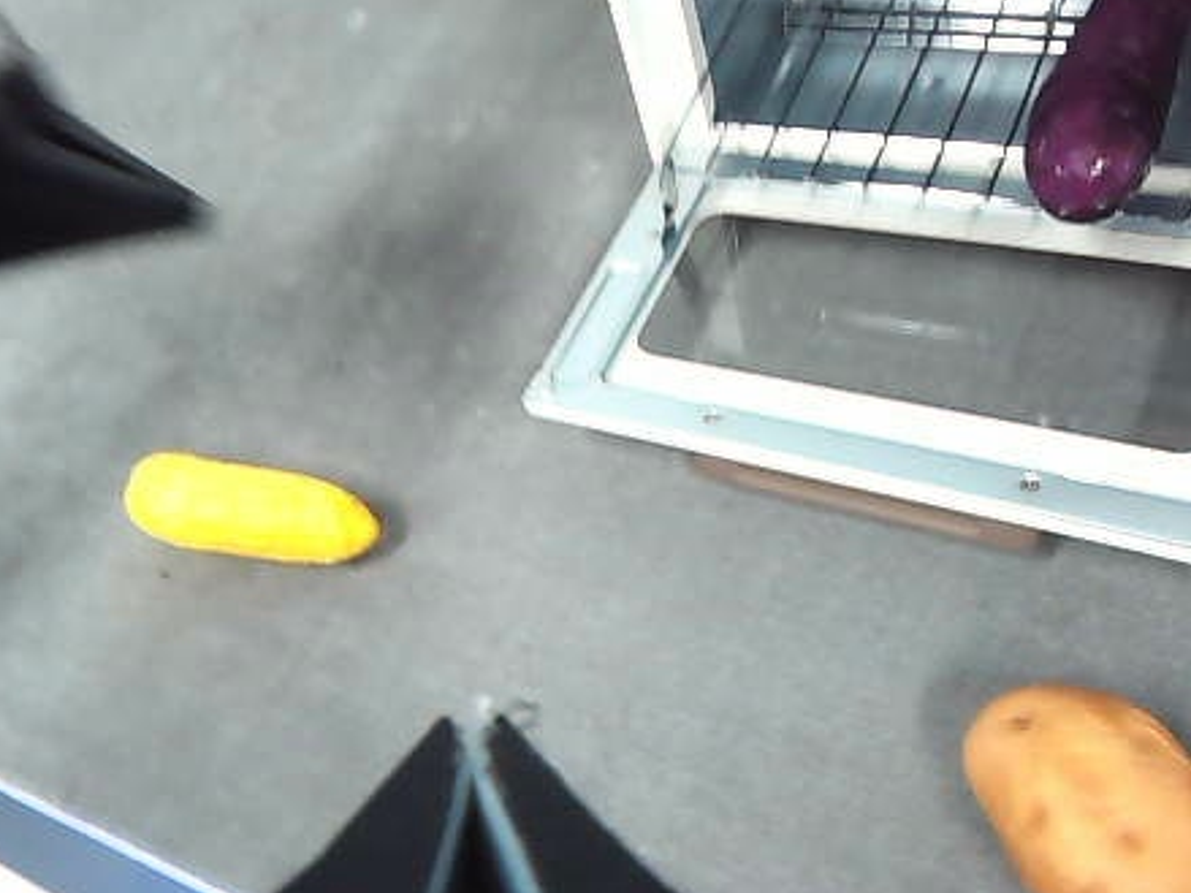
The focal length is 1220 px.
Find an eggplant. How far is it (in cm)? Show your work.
Pixel: (1113, 61)
Edges: (1076, 27), (1179, 62)
Apparent span = sqrt((1179 - 1076)^2 + (62 - 27)^2) = 109 px
True span: about 3.7 cm
Distance = focal length * true span / apparent span = 1220 * 3.7 / 109 = 41.4 cm
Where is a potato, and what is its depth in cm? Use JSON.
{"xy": [1105, 818], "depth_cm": 36.2}
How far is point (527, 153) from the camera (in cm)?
67.5
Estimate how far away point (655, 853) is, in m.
0.454
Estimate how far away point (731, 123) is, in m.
0.559
